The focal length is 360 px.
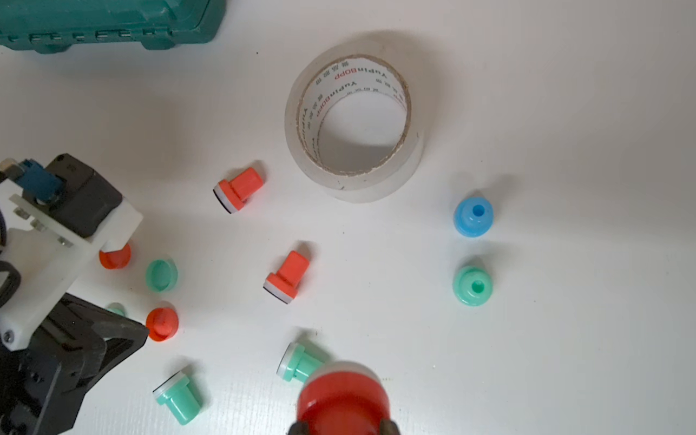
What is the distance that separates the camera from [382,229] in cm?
28.2

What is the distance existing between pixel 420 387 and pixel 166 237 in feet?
0.790

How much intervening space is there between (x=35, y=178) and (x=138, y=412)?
200 millimetres

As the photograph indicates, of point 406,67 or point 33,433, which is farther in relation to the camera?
point 406,67

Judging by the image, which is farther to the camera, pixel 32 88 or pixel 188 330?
pixel 32 88

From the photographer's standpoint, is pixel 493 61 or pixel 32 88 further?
pixel 32 88

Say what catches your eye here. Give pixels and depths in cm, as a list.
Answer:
- green stamp [472,284]: 24.3 cm
- blue stamp [472,216]: 24.2 cm

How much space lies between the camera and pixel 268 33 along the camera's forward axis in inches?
12.84

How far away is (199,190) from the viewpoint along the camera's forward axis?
31.6 centimetres

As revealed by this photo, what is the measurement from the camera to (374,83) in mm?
284

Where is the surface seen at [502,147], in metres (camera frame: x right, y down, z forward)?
(0.115, -0.047, 0.275)

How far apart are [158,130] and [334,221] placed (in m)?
0.184

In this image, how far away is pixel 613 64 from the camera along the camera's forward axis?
0.887ft

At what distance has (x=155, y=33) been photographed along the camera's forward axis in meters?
0.314

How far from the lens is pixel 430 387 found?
0.852ft

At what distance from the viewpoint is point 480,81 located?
28.5 centimetres

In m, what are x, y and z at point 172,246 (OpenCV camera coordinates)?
(-0.153, 0.025, 0.314)

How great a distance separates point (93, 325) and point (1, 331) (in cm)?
4.3
